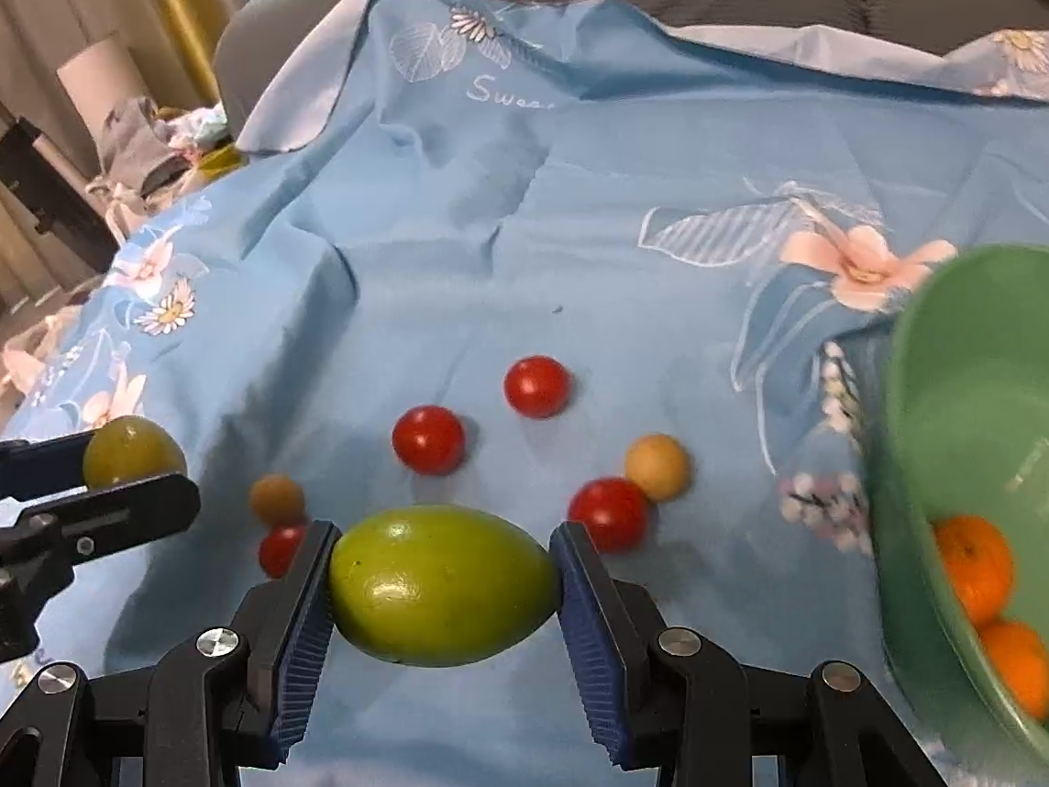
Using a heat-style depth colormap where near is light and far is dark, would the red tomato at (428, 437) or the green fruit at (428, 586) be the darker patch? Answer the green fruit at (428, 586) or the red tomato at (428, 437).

The red tomato

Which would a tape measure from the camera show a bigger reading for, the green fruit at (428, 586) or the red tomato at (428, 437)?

The red tomato

